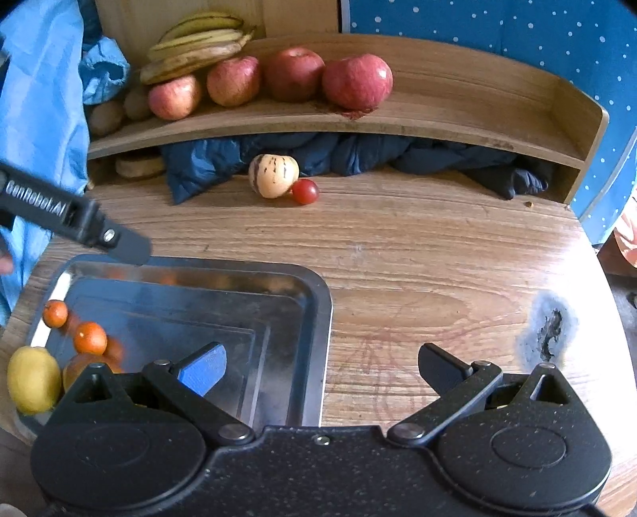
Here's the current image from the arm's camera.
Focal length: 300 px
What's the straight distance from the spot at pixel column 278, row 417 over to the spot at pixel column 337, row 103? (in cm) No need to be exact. 28
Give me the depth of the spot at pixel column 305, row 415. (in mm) 162
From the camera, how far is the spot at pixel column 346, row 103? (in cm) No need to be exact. 25
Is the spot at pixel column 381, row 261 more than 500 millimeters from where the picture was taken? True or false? false
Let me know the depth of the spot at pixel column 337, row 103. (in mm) 258
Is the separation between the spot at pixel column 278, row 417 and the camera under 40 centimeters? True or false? true
